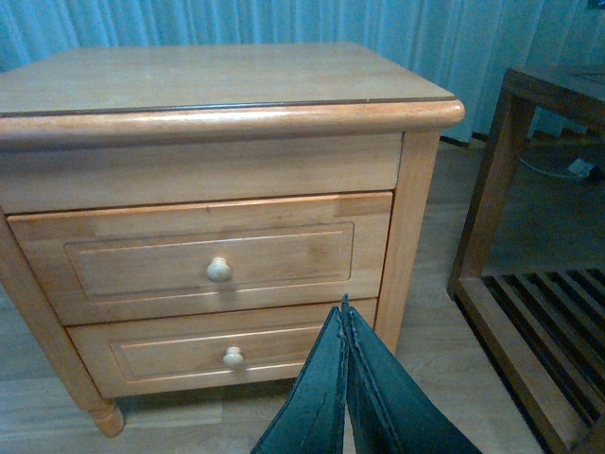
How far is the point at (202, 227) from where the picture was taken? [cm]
~37.8cm
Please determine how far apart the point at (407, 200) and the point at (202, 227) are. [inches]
~8.4in
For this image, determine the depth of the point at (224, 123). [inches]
~12.4in
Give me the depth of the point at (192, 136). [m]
~0.317m
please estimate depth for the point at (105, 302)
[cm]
~41.6cm
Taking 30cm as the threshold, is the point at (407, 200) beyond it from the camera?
yes
